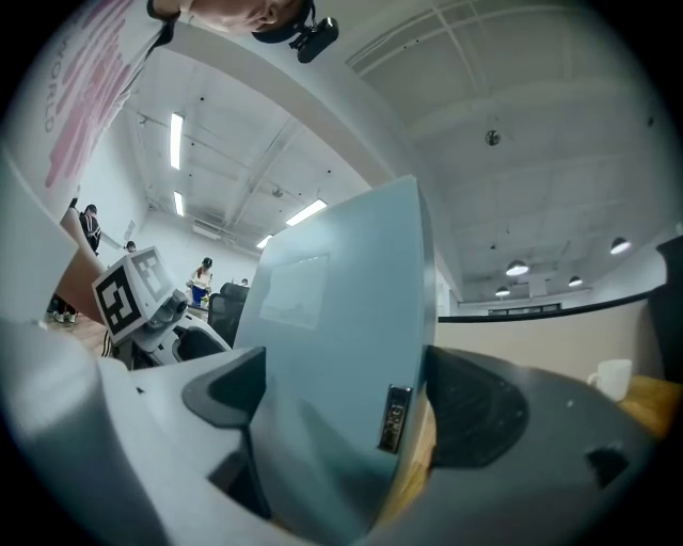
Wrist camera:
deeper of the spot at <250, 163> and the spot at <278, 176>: The spot at <278, 176>.
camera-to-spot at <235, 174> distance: 2.8m.
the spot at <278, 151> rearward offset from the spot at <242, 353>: 2.2m.
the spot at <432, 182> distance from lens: 2.6m.
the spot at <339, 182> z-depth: 3.1m.
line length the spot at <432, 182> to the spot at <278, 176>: 3.1m.
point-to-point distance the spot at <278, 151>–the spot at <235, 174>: 1.4m.
